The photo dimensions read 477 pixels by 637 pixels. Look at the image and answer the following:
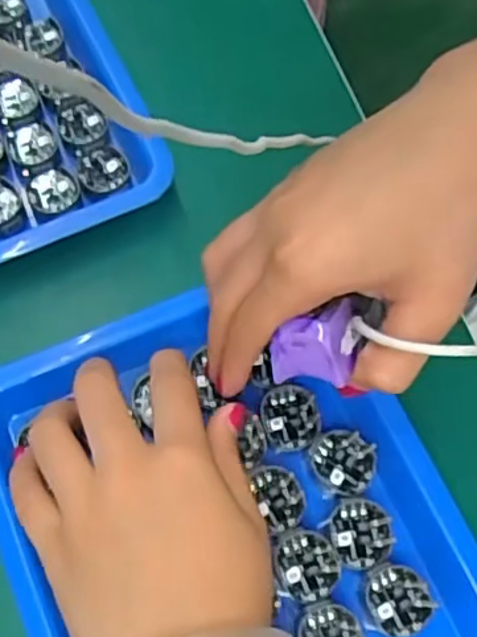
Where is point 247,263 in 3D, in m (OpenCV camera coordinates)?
(0.003, -0.020, 0.274)

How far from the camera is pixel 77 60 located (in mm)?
381

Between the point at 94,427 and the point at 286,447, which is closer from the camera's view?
the point at 94,427

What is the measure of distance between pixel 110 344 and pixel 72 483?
0.279ft

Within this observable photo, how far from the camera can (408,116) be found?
0.879ft

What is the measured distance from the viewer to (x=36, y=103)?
37.3 cm

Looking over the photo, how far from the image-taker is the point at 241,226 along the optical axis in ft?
0.954

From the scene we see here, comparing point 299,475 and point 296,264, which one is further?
point 299,475

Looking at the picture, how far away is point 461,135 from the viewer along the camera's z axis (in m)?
0.257

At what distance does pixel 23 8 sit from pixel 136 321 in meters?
0.193

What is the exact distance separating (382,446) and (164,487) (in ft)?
0.393

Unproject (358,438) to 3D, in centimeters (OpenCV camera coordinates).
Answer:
(5.1, 5.2, 32.7)

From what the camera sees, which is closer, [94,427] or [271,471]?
[94,427]

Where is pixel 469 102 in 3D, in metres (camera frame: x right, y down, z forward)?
(0.077, -0.073, 0.263)

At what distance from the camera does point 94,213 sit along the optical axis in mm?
341

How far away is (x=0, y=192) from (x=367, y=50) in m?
1.063

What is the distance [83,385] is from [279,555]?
0.111m

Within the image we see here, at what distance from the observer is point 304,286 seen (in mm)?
254

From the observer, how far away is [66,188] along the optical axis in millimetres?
357

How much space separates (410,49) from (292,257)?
1.167 meters

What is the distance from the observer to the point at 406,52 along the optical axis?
130.2 centimetres
